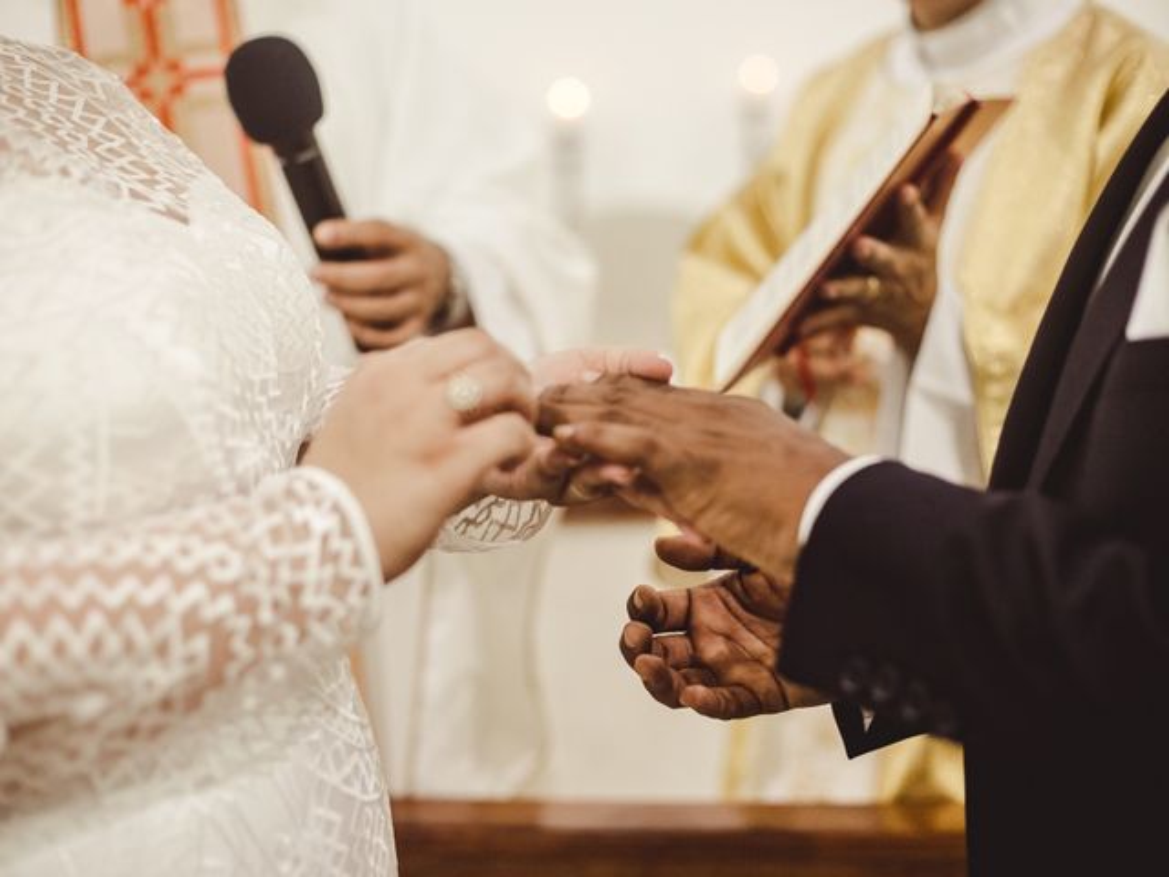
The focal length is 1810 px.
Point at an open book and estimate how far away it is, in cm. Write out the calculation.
Location: (842, 227)
Opposite edges: (715, 377), (970, 99)
Size in the image = sqrt((970 - 715)**2 + (377 - 99)**2) = 377 px
True size ~ 29.2 cm
Depth = focal length * true size / size in the image = 1810 * 29.2 / 377 = 140.2 cm
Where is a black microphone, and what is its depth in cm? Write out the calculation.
Location: (287, 125)
Opposite edges: (252, 41), (342, 260)
Size in the image = sqrt((342 - 252)**2 + (260 - 41)**2) = 237 px
True size ~ 16.6 cm
Depth = focal length * true size / size in the image = 1810 * 16.6 / 237 = 126.8 cm
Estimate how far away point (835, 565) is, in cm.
100.6
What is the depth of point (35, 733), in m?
0.94
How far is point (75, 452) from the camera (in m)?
0.93
